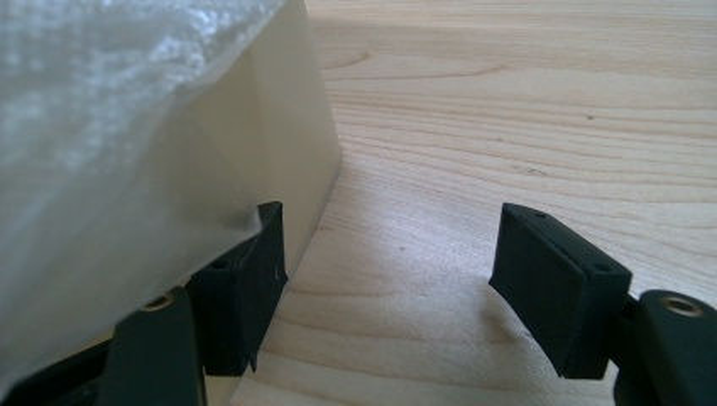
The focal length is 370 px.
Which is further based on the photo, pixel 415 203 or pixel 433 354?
pixel 415 203

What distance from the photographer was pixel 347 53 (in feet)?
0.620

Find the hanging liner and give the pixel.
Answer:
(110, 144)

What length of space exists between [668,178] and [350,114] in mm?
121

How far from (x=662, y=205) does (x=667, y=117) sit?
0.040 m

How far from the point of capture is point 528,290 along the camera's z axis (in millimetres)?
81

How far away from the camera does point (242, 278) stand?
2.65 inches

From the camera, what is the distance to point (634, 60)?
0.153 m

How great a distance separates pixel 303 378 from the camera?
0.113 metres

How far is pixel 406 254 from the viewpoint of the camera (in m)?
0.127

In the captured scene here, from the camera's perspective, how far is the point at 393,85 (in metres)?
0.171

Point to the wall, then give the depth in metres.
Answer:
(288,153), 0.099 metres

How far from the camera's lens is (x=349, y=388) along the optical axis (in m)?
0.109

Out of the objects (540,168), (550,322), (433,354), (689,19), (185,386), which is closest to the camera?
(185,386)

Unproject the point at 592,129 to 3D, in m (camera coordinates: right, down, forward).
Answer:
(0.090, -0.028, 0.139)

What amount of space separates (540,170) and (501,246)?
5.7cm

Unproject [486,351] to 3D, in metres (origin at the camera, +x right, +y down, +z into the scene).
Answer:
(0.038, 0.043, 0.107)

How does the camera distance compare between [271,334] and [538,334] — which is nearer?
[538,334]

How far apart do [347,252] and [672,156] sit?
119mm
